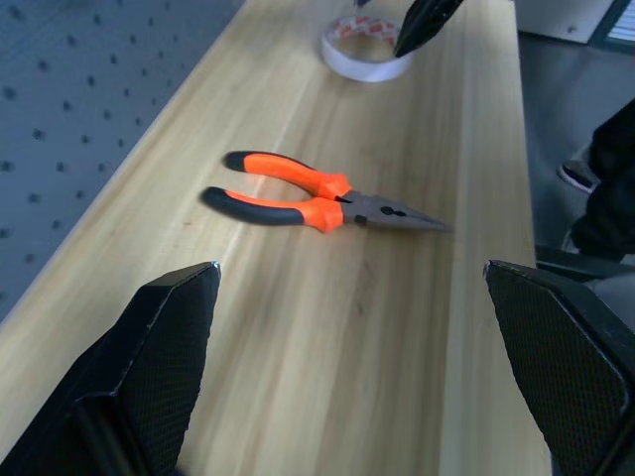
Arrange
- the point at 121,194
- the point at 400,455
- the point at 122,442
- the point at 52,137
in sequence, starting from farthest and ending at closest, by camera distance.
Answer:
1. the point at 121,194
2. the point at 52,137
3. the point at 400,455
4. the point at 122,442

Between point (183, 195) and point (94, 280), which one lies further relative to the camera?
point (183, 195)

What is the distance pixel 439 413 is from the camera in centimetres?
19.5

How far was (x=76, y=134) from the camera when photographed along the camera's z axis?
9.02 inches

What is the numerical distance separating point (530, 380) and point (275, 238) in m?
0.183

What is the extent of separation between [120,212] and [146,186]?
2.5 centimetres

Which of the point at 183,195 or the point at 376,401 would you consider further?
the point at 183,195

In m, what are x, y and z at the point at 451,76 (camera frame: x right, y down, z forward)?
(0.123, -0.149, 0.354)

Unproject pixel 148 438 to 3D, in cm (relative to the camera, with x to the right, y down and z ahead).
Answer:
(-2.8, 3.3, 6.4)

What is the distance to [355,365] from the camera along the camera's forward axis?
20.6 centimetres

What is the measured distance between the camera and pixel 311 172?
0.857 ft

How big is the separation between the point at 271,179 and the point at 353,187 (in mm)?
58

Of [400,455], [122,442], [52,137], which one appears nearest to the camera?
[122,442]

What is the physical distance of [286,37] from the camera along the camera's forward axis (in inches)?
14.70

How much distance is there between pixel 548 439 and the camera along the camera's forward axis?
7.4 centimetres

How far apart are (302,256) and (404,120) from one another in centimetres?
15.3

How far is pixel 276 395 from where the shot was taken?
0.196 meters

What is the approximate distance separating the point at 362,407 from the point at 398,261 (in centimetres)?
8.9

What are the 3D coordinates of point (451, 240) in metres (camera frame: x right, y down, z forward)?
(0.087, 0.001, 0.252)

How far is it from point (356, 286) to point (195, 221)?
110 mm

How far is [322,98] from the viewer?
0.326 metres

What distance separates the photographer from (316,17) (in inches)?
15.61

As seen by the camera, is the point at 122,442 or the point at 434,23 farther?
the point at 434,23
